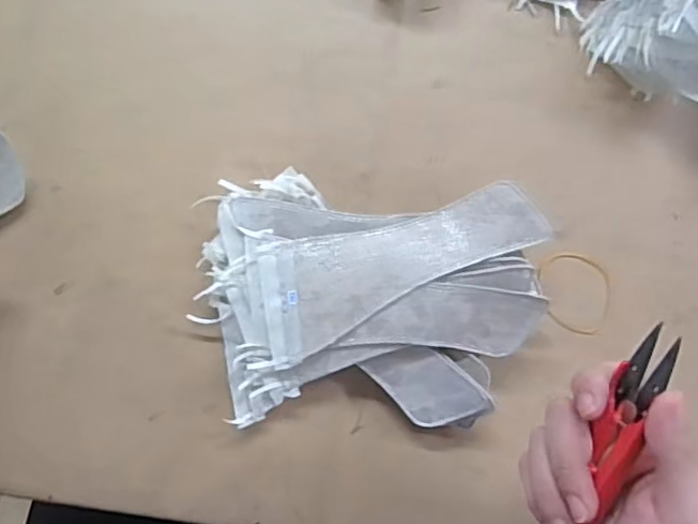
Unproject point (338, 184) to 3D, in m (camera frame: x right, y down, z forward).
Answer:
(-0.007, -0.047, 0.379)

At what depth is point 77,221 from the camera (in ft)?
1.200

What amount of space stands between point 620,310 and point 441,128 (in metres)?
0.158

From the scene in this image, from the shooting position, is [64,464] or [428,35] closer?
[64,464]

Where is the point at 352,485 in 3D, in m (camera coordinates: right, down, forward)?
(0.002, 0.131, 0.379)

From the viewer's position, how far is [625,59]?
0.375 m

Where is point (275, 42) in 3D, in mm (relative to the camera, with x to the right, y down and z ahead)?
(-45, -134, 382)

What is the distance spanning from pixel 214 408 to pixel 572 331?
21.8 cm

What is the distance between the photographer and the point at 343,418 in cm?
37.7

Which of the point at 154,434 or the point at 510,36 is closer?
the point at 154,434

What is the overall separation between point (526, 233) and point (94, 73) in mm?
267

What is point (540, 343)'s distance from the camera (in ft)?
1.272

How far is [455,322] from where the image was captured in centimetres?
35.1

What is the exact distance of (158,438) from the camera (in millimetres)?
363

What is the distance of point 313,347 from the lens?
0.345m

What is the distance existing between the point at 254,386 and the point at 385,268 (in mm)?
99

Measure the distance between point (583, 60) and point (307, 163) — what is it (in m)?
0.187

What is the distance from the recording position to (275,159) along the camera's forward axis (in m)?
0.377

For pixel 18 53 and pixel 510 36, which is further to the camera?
pixel 510 36

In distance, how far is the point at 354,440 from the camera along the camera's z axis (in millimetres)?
379

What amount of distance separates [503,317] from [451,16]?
0.192 metres
